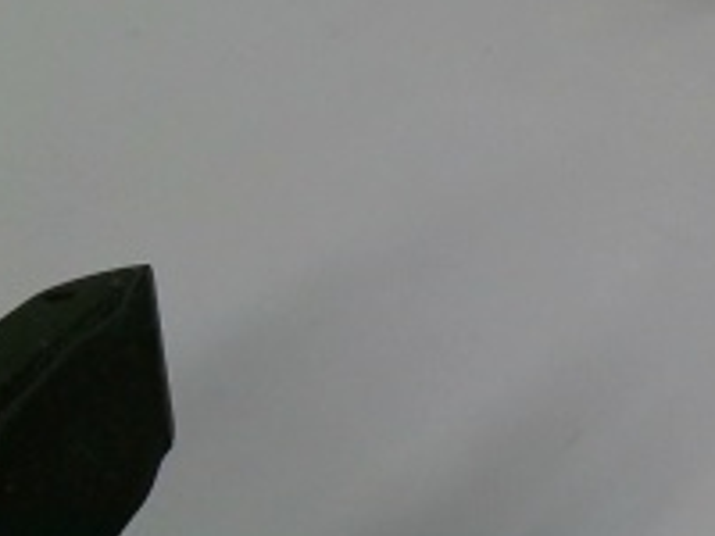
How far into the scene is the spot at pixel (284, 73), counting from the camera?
Approximately 26.1 centimeters.

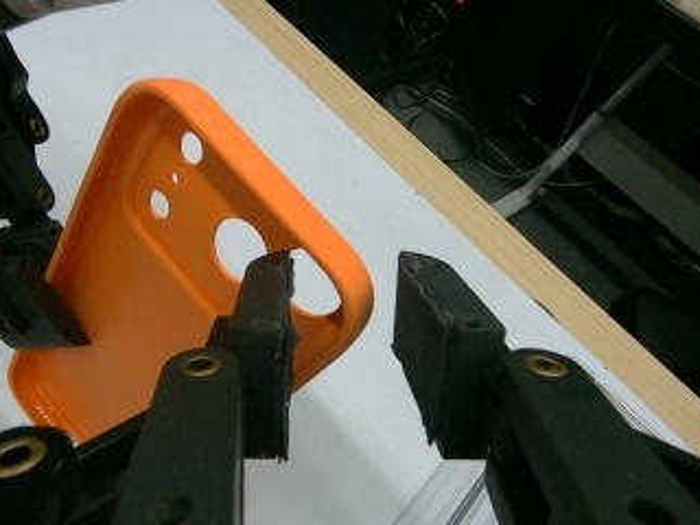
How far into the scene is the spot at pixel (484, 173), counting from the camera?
Approximately 178.1 centimeters.

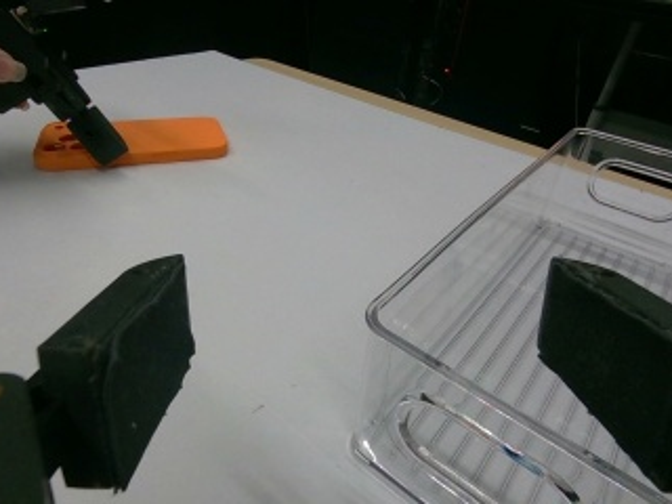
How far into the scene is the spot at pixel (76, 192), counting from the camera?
Approximately 32.8 centimeters.

